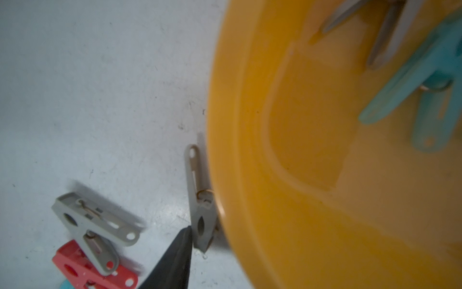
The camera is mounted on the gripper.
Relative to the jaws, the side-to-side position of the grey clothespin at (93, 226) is 8.5 cm to the left.
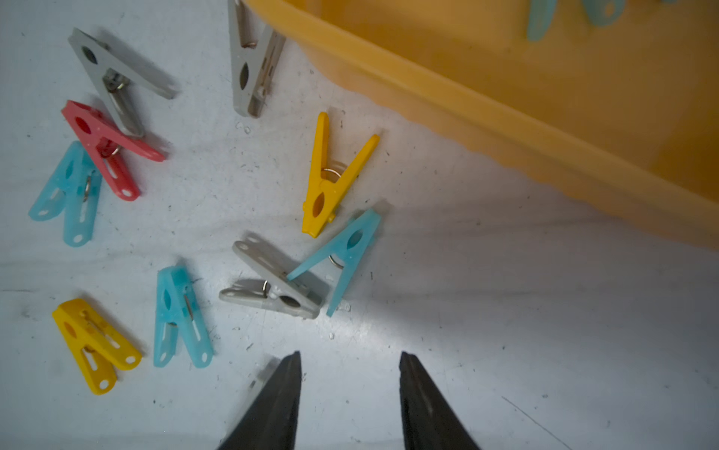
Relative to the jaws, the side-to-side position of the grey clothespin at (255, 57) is 4.7 cm to the left.
